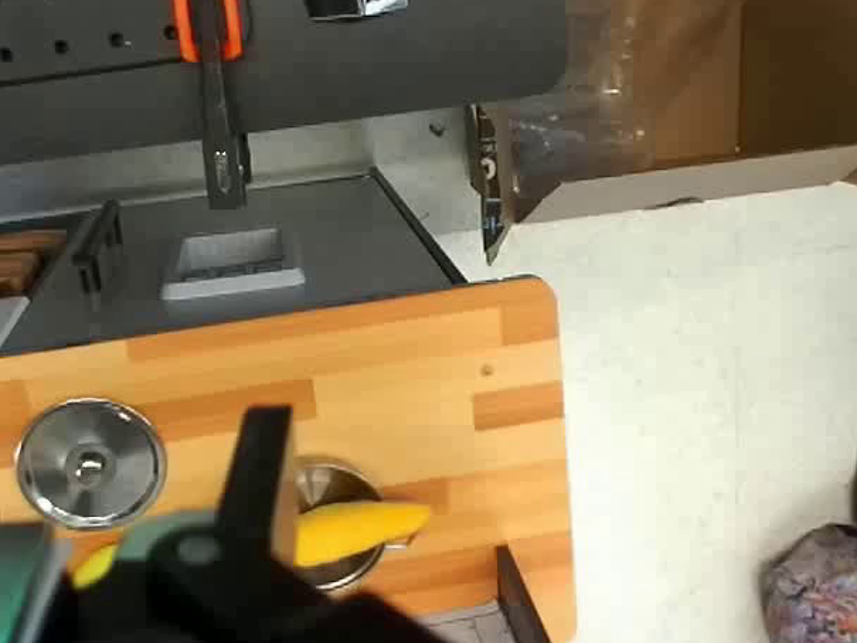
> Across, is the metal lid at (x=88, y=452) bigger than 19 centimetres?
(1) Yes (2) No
2
